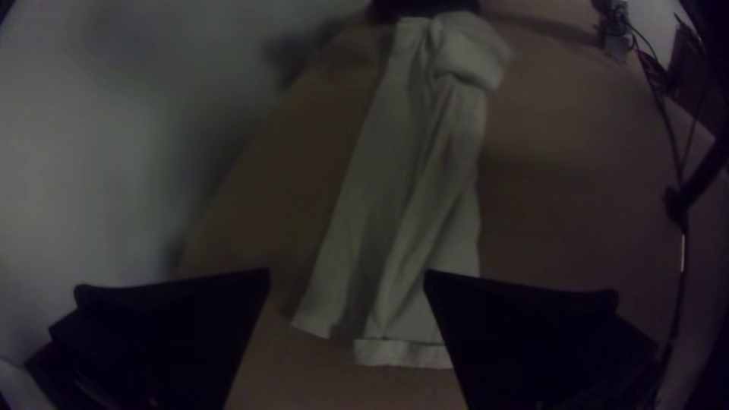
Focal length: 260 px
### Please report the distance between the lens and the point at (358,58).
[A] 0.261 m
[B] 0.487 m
[B]

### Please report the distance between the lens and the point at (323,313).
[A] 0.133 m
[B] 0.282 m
[B]

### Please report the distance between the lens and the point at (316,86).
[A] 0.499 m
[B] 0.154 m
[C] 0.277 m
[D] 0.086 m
[A]

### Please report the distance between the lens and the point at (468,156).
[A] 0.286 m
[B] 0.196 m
[A]

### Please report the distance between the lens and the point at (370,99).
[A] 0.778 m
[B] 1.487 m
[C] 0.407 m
[C]

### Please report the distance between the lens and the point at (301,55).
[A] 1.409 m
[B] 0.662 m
[B]

